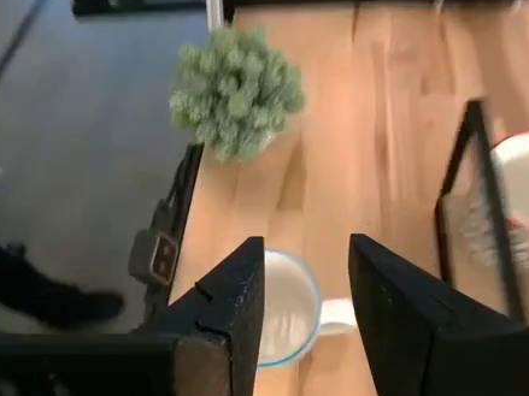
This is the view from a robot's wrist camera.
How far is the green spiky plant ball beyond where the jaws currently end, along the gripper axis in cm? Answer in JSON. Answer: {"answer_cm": 29.1}
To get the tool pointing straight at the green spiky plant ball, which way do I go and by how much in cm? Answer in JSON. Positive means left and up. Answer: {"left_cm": 4.3, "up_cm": 1.0}
